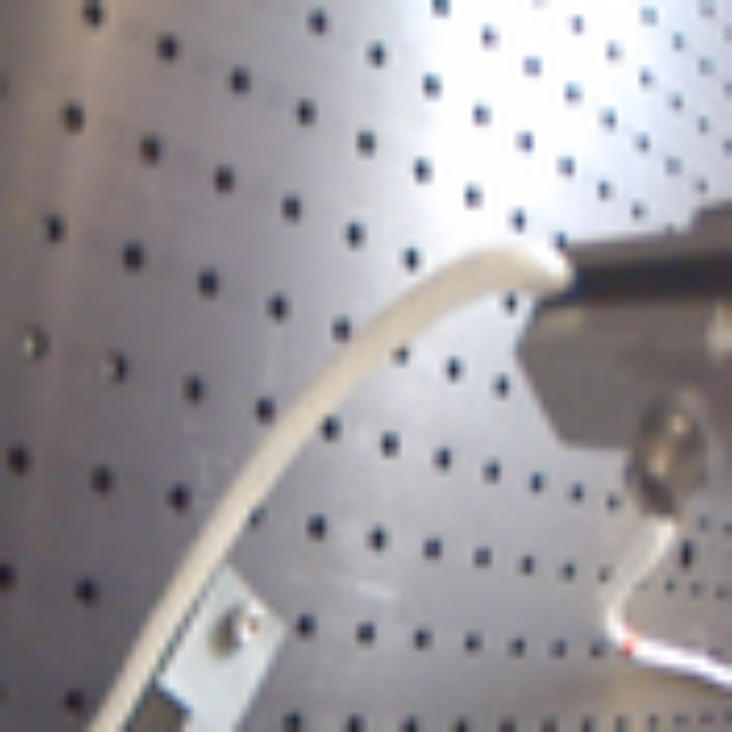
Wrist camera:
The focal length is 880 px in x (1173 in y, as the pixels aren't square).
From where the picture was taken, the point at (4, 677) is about 223 millimeters away.
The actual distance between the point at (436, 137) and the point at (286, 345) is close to 85 millimeters.
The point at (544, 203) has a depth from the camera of 346 millimeters.
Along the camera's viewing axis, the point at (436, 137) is 313 millimeters out.
